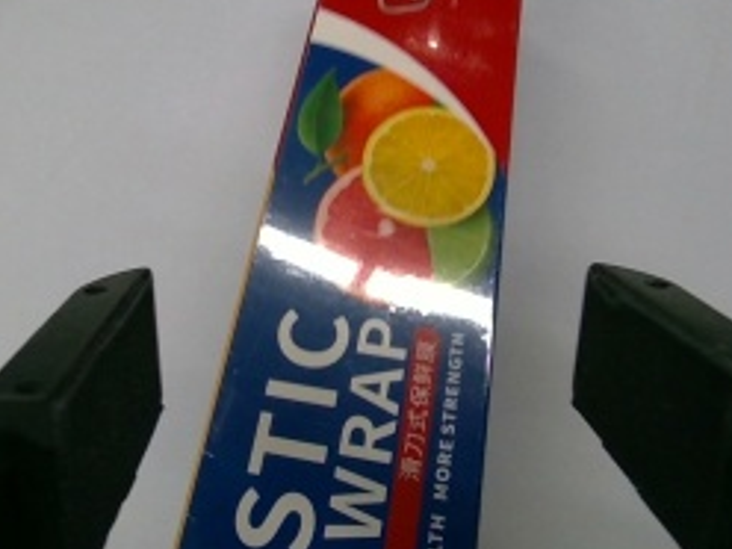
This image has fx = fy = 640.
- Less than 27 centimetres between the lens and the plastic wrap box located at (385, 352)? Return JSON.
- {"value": true}
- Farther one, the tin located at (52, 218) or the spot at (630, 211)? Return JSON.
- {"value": null}
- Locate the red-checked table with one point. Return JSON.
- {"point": null}
